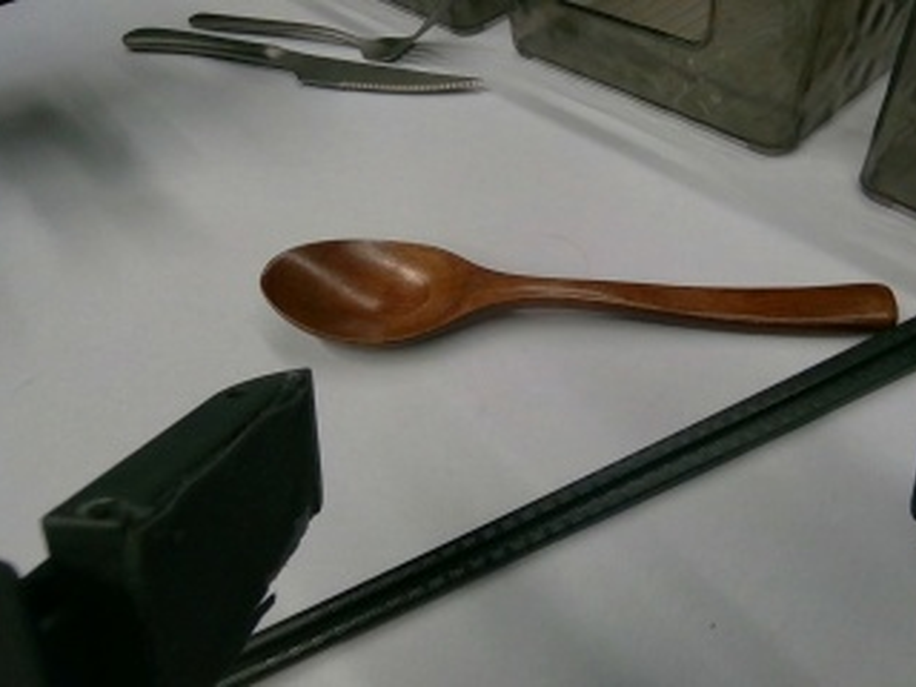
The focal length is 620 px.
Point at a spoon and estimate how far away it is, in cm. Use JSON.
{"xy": [364, 293], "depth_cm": 18.5}
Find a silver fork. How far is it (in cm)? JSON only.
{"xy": [382, 50], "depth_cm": 31.2}
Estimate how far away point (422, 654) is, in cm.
13.1
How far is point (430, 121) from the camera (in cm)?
26.7
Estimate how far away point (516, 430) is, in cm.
16.3
